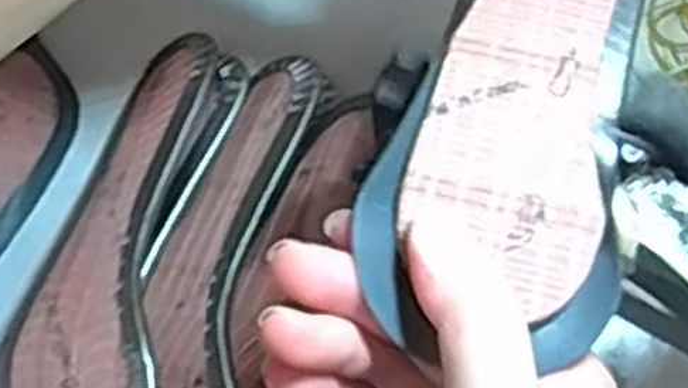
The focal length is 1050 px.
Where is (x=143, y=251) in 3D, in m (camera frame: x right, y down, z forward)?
(-0.079, 0.023, 0.428)

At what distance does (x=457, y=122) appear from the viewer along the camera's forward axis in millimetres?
279

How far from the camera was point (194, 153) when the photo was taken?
1.478 feet

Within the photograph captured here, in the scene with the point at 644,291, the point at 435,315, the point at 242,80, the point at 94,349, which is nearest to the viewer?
the point at 435,315

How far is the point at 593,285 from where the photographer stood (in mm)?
266

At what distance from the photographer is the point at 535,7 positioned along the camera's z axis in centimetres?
29.6

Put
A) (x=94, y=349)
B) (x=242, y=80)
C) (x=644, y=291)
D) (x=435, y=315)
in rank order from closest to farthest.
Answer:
(x=435, y=315), (x=644, y=291), (x=94, y=349), (x=242, y=80)

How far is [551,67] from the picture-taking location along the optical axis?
0.286 meters

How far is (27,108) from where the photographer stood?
1.566ft

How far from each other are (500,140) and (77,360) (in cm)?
20.9

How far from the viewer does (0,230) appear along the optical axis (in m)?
0.481

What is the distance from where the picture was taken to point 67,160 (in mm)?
497

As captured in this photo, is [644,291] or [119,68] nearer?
[644,291]

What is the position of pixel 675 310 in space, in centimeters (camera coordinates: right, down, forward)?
(9.3, 3.3, 28.7)

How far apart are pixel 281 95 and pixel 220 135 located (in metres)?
0.031

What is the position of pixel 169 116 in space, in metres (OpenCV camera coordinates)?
(-0.075, -0.034, 0.462)

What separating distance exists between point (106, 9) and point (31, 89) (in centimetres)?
5.7

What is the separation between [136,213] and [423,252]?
0.200 metres

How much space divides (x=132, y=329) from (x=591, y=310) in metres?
0.198

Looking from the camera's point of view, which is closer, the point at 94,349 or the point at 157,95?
the point at 94,349

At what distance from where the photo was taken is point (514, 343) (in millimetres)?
253

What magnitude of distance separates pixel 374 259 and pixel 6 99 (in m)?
0.259

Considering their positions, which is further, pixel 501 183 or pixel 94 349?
pixel 94 349
